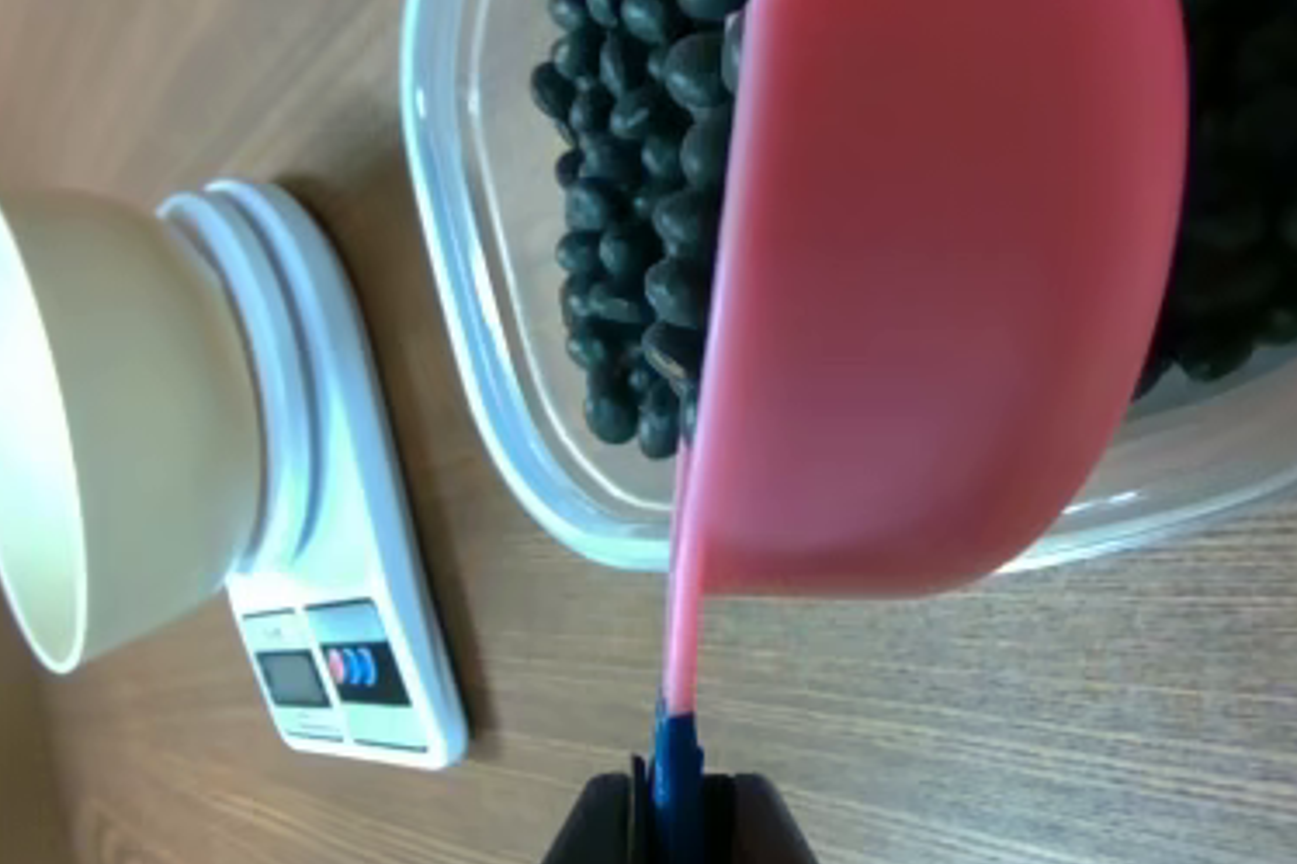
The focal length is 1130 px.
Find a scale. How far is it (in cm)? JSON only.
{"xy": [345, 650], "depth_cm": 39.9}
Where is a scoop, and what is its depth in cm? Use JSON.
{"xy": [962, 105], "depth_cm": 8.1}
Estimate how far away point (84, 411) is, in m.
0.315
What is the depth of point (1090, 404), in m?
0.089
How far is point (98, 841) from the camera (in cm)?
92.4
